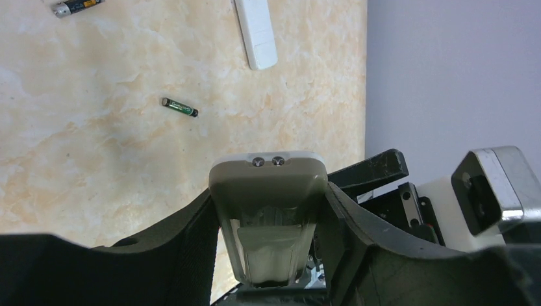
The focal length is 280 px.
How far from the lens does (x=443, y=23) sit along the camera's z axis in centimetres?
67.7

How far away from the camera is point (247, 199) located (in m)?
0.117

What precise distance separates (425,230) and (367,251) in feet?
0.415

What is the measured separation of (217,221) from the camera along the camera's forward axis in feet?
0.423

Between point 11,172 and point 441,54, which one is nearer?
point 11,172

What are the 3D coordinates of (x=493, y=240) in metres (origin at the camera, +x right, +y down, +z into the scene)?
(0.127, 0.049, 0.156)

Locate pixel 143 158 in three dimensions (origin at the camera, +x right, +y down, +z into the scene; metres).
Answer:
(-0.136, 0.006, 0.299)

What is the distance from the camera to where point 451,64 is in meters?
0.683

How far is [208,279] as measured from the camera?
0.376ft

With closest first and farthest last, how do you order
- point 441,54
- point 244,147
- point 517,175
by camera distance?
1. point 517,175
2. point 244,147
3. point 441,54

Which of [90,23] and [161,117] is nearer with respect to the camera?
[90,23]

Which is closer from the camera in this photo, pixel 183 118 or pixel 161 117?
pixel 161 117

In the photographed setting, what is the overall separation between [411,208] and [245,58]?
0.998 ft

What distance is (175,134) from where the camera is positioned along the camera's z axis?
1.070ft

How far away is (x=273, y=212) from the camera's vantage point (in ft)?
0.402

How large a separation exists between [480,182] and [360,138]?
0.629 meters

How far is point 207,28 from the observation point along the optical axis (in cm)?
34.6

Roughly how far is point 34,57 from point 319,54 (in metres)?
0.459

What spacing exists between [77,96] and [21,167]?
0.072 metres

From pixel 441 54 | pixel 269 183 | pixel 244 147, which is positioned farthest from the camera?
pixel 441 54

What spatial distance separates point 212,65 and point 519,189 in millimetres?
322

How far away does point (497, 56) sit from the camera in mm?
626

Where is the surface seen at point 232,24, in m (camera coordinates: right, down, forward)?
(-0.052, -0.173, 0.376)
